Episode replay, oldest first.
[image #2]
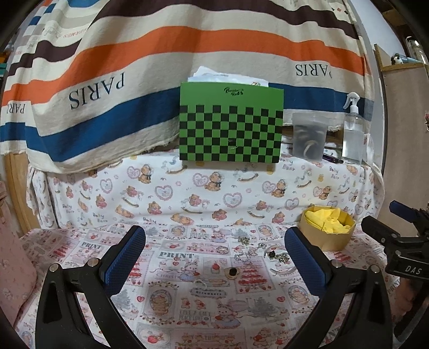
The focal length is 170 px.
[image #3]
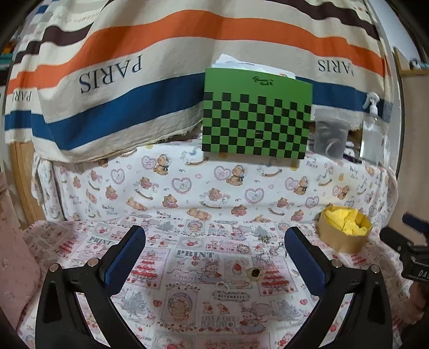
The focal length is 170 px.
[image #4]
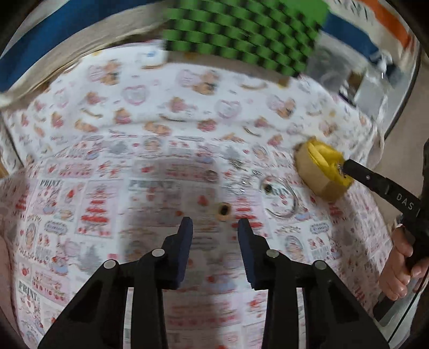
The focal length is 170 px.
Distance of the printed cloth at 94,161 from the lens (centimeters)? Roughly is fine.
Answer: 19
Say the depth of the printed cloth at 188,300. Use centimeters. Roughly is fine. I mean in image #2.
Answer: 15
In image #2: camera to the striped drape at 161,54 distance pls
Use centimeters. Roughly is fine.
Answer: 23
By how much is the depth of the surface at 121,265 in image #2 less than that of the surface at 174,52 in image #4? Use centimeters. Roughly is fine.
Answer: 8
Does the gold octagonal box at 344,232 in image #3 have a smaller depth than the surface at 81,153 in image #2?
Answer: Yes
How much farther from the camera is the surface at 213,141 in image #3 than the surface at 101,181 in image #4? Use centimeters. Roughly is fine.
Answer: 7
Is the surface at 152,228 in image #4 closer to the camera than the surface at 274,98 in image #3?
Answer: Yes
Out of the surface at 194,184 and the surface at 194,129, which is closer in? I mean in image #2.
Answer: surface at 194,129
